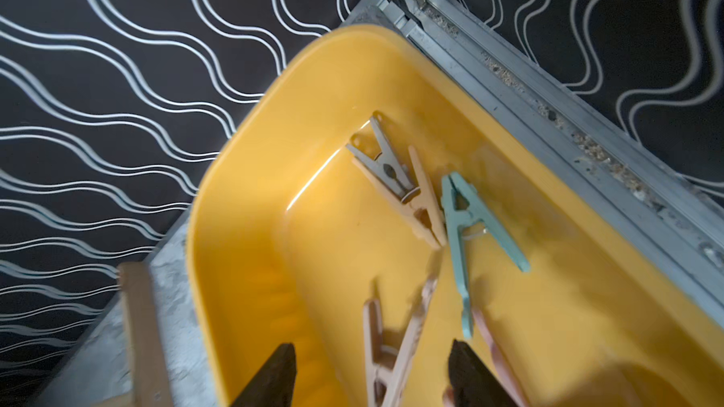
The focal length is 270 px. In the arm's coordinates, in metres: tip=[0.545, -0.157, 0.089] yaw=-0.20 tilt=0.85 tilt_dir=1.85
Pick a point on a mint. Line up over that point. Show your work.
Mint: at (464, 216)
Where the gripper would land: (428, 336)
Error right in the picture ≈ 0.025 m
Error up in the picture ≈ 0.056 m
Picture right, in the arm's axes = (cos(yaw), sin(yaw)) = (cos(-0.20), sin(-0.20)) = (0.980, -0.199)
Picture up, in the arm's axes = (-sin(yaw), cos(yaw)) = (0.199, 0.980)
Move = error right × picture right + error up × picture up = 0.025 × (0.980, -0.199) + 0.056 × (0.199, 0.980) = (0.036, 0.050) m
Goal = tip + move = (0.545, -0.157) + (0.036, 0.050) = (0.581, -0.107) m
Length of the move = √(0.036² + 0.050²) = 0.062 m
Lined up to begin with (within 0.02 m)? 0.062 ≥ 0.02, so no
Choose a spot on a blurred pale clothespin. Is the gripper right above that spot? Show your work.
Blurred pale clothespin: at (407, 349)
Where the gripper would land: (428, 336)
Error right in the picture ≈ -0.009 m
Error up in the picture ≈ -0.006 m
Picture right, in the arm's axes = (cos(yaw), sin(yaw)) = (cos(-0.20), sin(-0.20)) = (0.980, -0.199)
Picture up, in the arm's axes = (-sin(yaw), cos(yaw)) = (0.199, 0.980)
Move = error right × picture right + error up × picture up = -0.009 × (0.980, -0.199) + (-0.006) × (0.199, 0.980) = (-0.010, -0.004) m
Goal = tip + move = (0.545, -0.157) + (-0.010, -0.004) = (0.535, -0.161) m
Length of the move = √((-0.010)² + (-0.004)²) = 0.011 m
Lined up (within 0.02 m)? 0.011 < 0.02, so yes
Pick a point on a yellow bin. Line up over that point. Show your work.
Yellow bin: at (234, 204)
Where the gripper would land: (428, 336)
Error right in the picture ≈ -0.116 m
Error up in the picture ≈ 0.072 m
Picture right, in the arm's axes = (cos(yaw), sin(yaw)) = (cos(-0.20), sin(-0.20)) = (0.980, -0.199)
Picture up, in the arm's axes = (-sin(yaw), cos(yaw)) = (0.199, 0.980)
Move = error right × picture right + error up × picture up = -0.116 × (0.980, -0.199) + 0.072 × (0.199, 0.980) = (-0.099, 0.094) m
Goal = tip + move = (0.545, -0.157) + (-0.099, 0.094) = (0.446, -0.063) m
Length of the move = √((-0.099)² + 0.094²) = 0.137 m
Lined up to begin with (within 0.02 m)? 0.137 ≥ 0.02, so no
